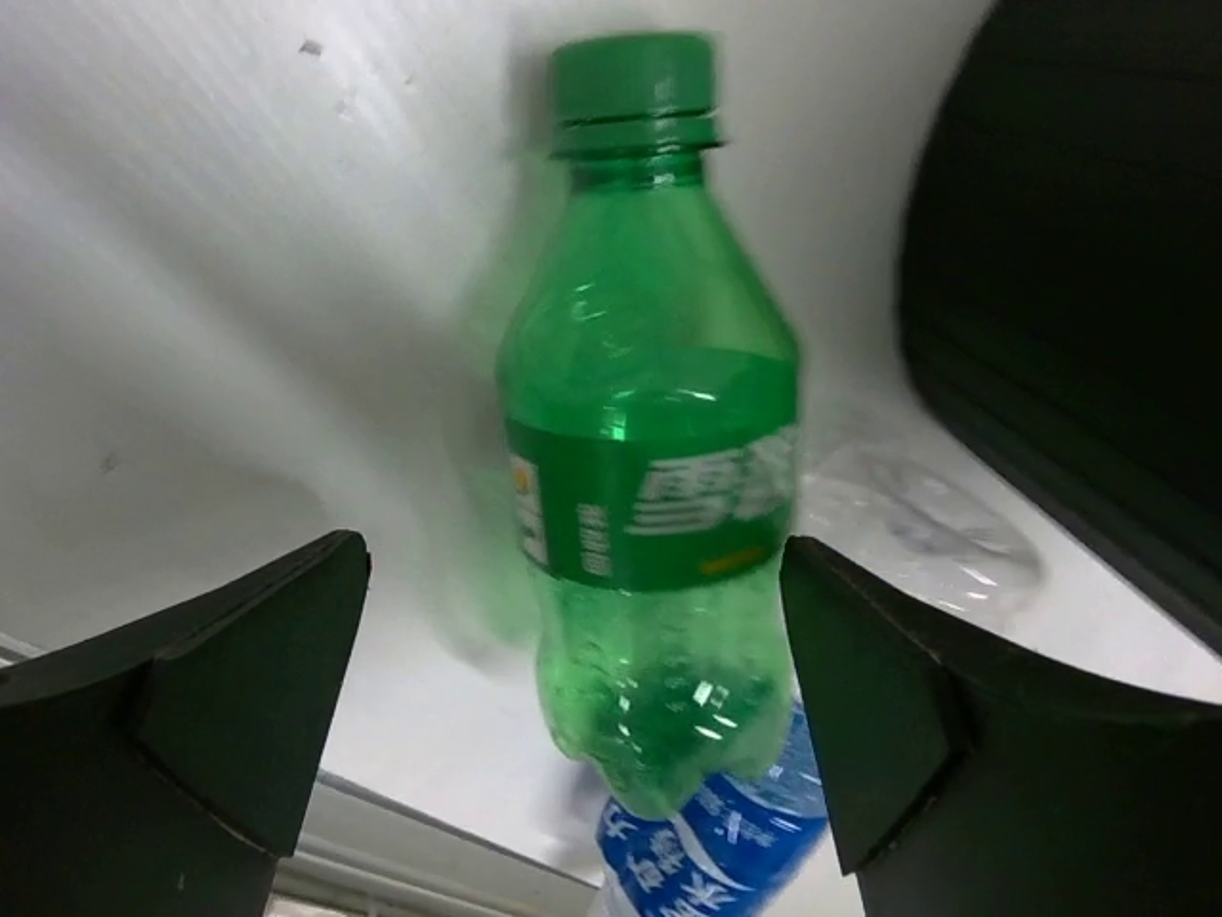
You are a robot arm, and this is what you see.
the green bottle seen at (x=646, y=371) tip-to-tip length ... 14.9 cm.
